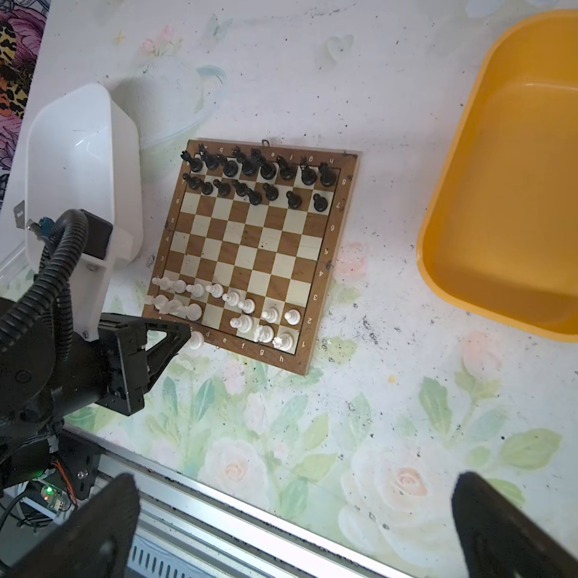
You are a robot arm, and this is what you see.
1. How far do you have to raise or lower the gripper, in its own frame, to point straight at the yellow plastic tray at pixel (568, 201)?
Up: 32 mm.
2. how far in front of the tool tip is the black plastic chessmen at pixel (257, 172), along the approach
368 mm.
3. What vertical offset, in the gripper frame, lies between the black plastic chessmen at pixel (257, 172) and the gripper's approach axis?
Up: 44 mm.
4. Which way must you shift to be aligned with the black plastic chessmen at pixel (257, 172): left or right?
Left.
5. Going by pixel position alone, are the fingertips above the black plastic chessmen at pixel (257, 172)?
No.
